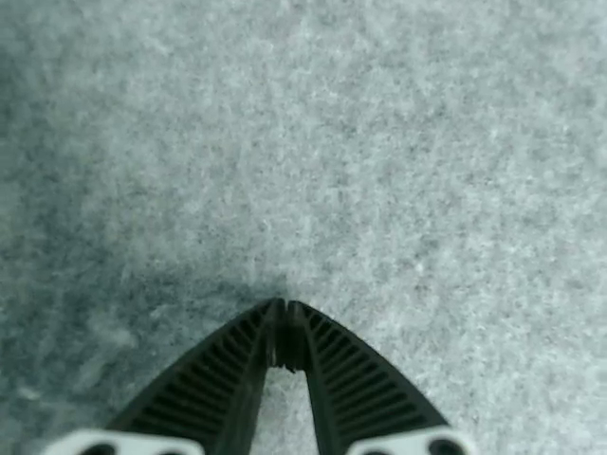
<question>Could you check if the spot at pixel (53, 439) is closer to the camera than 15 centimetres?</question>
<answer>yep</answer>
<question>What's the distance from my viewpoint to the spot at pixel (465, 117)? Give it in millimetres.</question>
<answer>134 millimetres</answer>
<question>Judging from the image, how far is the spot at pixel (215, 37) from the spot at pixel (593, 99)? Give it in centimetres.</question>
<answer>12 centimetres</answer>
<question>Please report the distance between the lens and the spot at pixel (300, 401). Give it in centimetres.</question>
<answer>12 centimetres</answer>
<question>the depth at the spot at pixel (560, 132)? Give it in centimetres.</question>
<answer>14 centimetres</answer>
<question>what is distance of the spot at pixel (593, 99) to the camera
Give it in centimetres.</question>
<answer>14 centimetres</answer>
